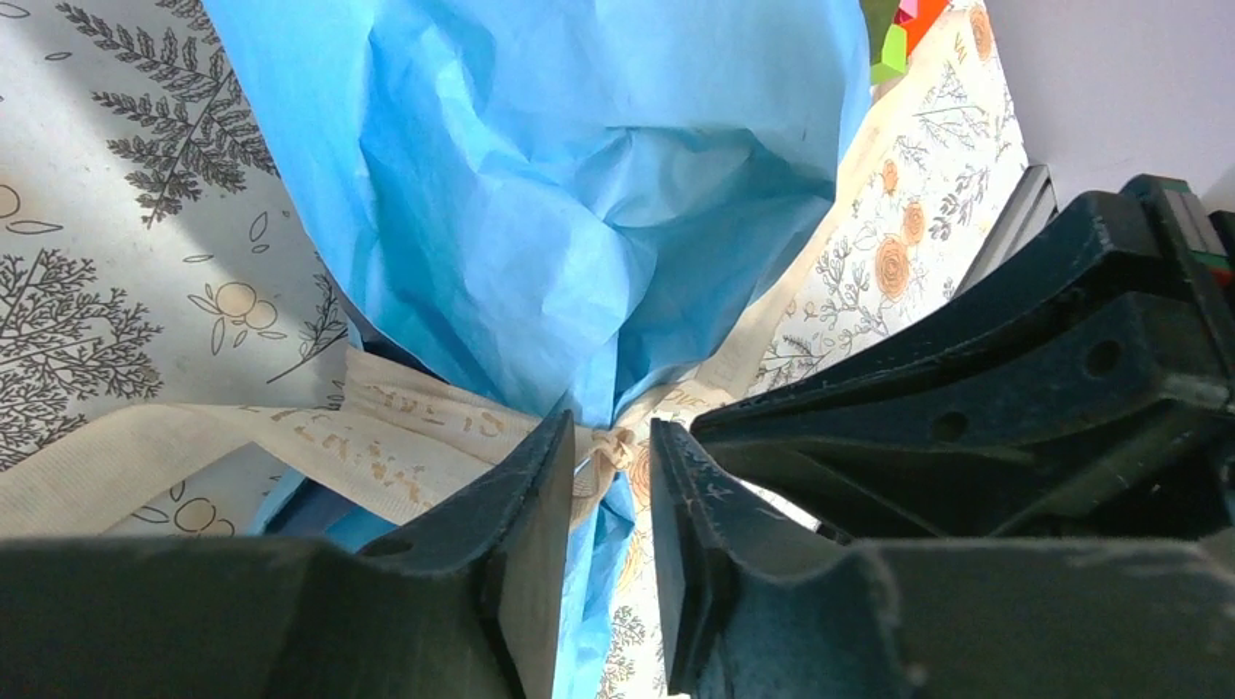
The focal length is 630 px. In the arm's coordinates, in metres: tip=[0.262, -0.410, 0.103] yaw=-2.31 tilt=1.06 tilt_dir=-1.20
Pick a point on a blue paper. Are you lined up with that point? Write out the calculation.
Blue paper: pixel (559, 159)
Spot straight below the gripper: (457, 414)
Offset right in the picture ≈ -0.010 m, after correcting for the viewing angle (in raw pixels, the point is right of the landing spot)
Offset up in the picture ≈ 0.066 m
Picture right, in the arm's axes = (cos(yaw), sin(yaw)) = (cos(-2.31), sin(-2.31)) = (-0.674, -0.739)
Picture up, in the arm's axes = (-sin(yaw), cos(yaw)) = (0.739, -0.674)
Move = offset right × picture right + offset up × picture up = -0.010 × (-0.674, -0.739) + 0.066 × (0.739, -0.674) = (0.056, -0.037) m
New position = tip + move = (0.262, -0.410) + (0.056, -0.037) = (0.318, -0.447) m
Length of the move = √(0.056² + (-0.037)²) = 0.067 m
Lined up (within 0.02 m)? 0.067 ≥ 0.02, so no
